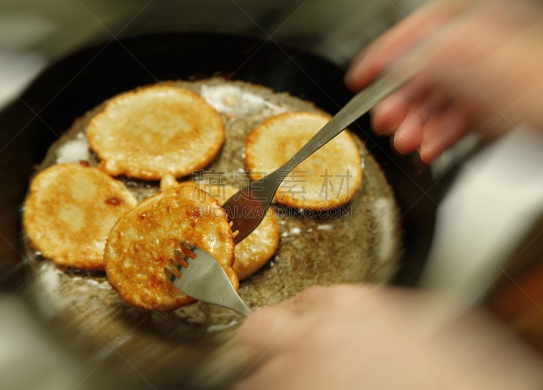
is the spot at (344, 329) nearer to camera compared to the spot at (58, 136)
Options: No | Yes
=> Yes
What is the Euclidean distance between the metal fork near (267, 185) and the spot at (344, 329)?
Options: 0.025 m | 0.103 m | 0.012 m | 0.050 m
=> 0.103 m
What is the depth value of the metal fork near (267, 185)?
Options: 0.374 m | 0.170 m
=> 0.374 m
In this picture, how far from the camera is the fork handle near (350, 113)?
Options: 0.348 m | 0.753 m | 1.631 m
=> 0.348 m
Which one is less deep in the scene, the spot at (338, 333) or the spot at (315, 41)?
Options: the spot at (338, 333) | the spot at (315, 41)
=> the spot at (338, 333)
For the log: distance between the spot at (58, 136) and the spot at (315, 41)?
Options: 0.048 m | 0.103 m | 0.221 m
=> 0.221 m
